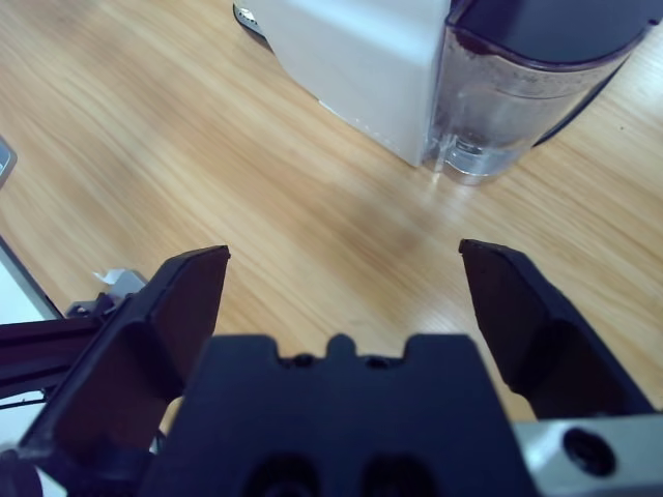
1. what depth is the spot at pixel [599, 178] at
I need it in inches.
10.5in
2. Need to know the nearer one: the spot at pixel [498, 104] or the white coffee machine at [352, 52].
the spot at pixel [498, 104]
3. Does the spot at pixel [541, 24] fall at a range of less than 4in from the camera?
no
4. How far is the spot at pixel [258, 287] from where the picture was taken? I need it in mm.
323mm
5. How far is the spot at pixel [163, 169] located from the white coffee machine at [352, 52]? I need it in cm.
27.1cm
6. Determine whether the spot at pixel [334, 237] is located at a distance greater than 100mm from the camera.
yes
